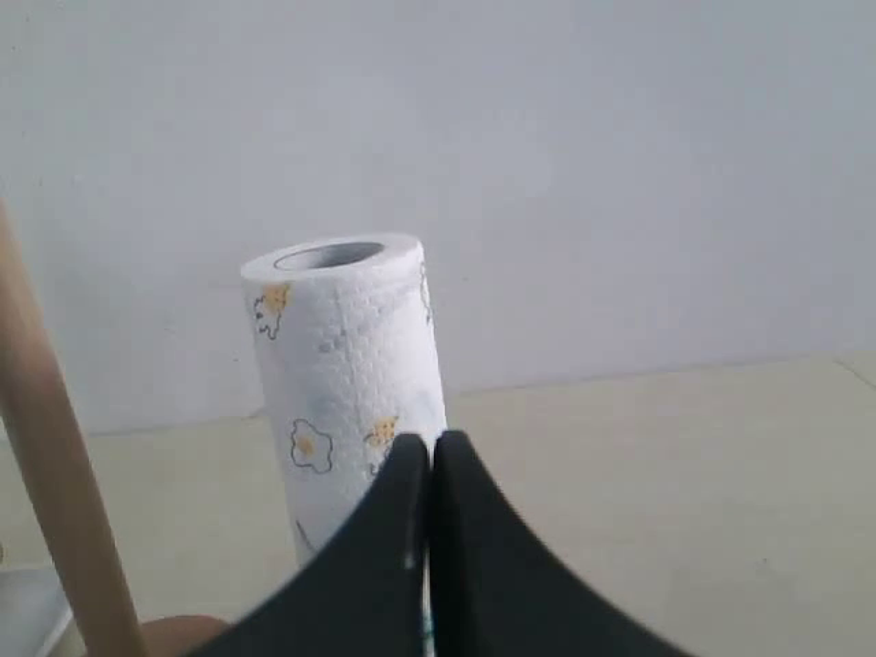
<question>How far past the fingertips, in the pointing direction, is the paper towel roll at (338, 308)?
(1) 0.480 meters
(2) 0.268 meters
(3) 0.150 meters</question>
<answer>3</answer>
<question>Before grasping the paper towel roll, should you move the gripper right?
(1) No
(2) Yes</question>
<answer>1</answer>
